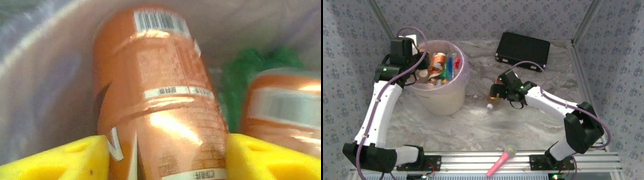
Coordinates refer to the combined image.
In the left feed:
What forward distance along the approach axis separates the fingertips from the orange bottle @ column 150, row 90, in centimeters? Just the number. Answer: 1.5
